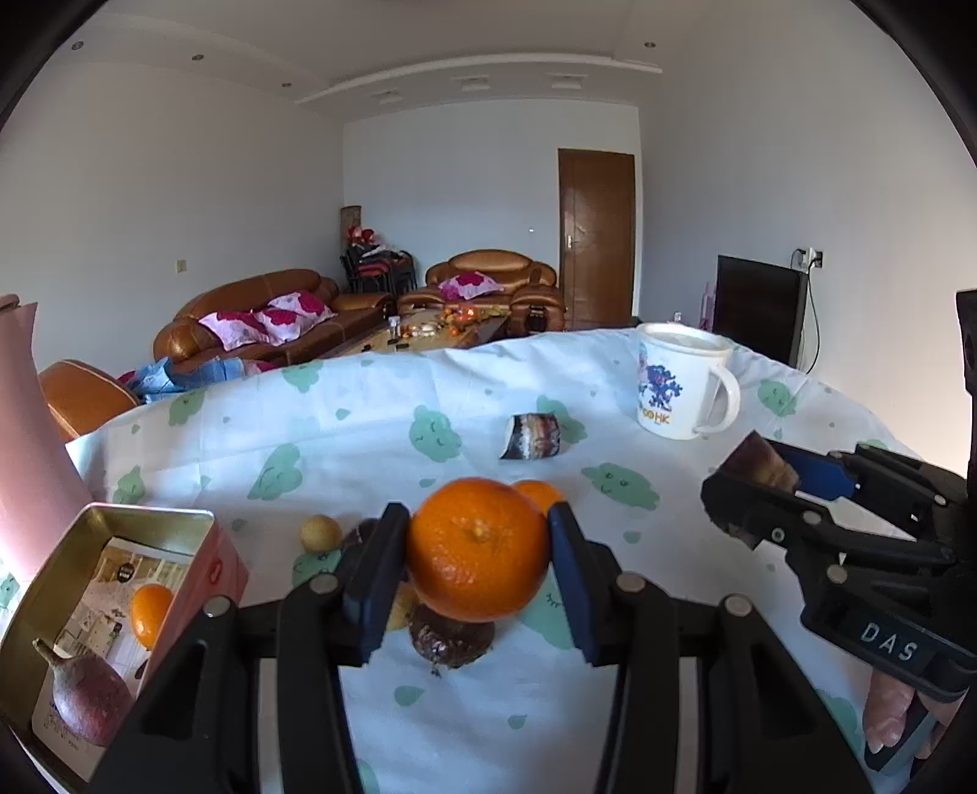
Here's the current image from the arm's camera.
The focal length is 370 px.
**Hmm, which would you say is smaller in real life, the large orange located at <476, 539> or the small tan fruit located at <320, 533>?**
The small tan fruit.

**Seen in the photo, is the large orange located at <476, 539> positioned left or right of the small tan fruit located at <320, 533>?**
Right.

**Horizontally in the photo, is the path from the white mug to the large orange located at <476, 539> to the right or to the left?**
Left.

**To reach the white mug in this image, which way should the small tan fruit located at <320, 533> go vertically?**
Up.

